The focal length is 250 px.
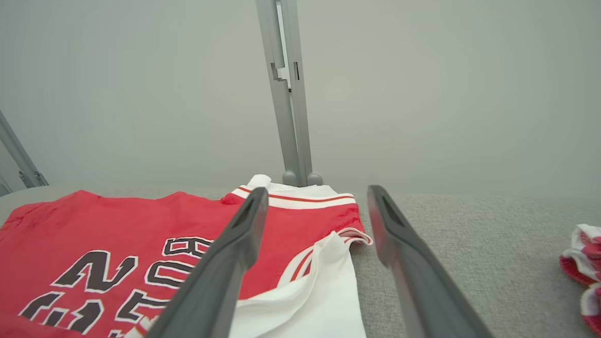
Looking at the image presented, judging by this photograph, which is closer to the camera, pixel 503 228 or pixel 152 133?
pixel 503 228

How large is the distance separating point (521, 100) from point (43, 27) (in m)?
1.13

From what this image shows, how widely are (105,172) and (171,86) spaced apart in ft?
1.49

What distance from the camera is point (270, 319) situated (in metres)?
0.15

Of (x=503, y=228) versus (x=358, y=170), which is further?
(x=358, y=170)

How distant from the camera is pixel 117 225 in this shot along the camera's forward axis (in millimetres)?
303

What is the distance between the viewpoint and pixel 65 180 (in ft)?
3.03

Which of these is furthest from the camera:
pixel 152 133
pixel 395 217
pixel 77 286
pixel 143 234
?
pixel 152 133

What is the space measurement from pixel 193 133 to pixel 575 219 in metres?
0.74

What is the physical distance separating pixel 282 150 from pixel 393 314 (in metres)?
0.51

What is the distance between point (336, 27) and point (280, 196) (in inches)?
14.10

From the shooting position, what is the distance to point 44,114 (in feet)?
2.61

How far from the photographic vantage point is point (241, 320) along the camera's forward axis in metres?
0.15

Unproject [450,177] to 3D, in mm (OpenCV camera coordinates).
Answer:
(338, 19, 552)

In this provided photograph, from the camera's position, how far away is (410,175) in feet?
1.89

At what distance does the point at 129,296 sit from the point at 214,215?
0.359 ft

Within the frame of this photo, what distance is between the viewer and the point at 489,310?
0.17m

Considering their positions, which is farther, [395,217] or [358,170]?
[358,170]

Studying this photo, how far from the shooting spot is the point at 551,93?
1.410ft

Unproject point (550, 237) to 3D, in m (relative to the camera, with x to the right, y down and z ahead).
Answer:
(0.234, 0.064, 0.218)

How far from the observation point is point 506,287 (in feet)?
0.59

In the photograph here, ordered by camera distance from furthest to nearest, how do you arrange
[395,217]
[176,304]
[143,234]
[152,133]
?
[152,133] → [143,234] → [395,217] → [176,304]

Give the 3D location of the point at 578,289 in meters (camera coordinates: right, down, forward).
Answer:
(0.208, 0.090, 0.169)
